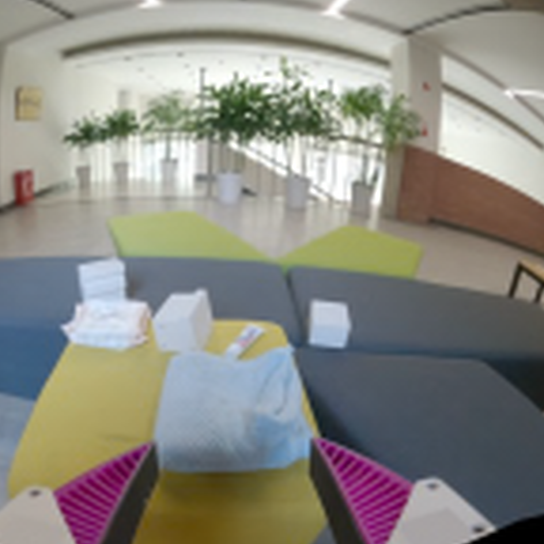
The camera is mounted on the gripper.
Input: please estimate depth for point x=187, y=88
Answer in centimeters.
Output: 660.7 centimeters
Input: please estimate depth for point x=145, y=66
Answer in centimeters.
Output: 627.4 centimeters
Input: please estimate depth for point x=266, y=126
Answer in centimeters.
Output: 405.1 centimeters
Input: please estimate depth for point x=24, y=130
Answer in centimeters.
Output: 415.0 centimeters
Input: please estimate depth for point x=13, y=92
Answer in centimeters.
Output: 355.4 centimeters
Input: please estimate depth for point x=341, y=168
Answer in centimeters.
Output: 528.5 centimeters
